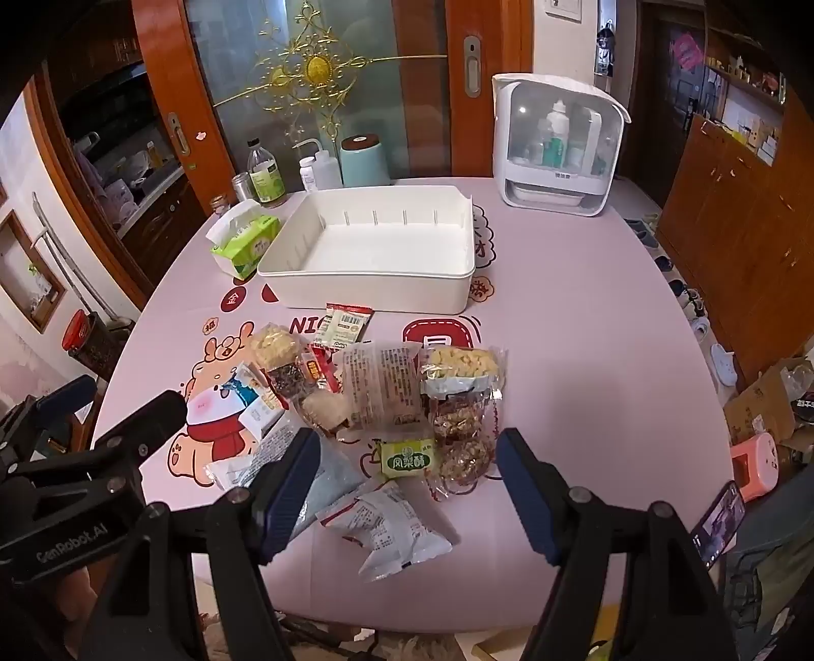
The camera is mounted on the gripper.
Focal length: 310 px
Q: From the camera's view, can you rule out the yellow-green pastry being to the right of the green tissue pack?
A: no
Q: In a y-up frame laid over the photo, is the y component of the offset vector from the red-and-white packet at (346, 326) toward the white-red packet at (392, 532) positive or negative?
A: negative
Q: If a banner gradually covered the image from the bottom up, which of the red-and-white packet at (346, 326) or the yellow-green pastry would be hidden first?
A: the yellow-green pastry
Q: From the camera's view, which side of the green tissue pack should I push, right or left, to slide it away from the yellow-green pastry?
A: right
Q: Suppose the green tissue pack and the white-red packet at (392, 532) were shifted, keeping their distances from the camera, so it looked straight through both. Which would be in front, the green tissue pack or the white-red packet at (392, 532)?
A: the white-red packet
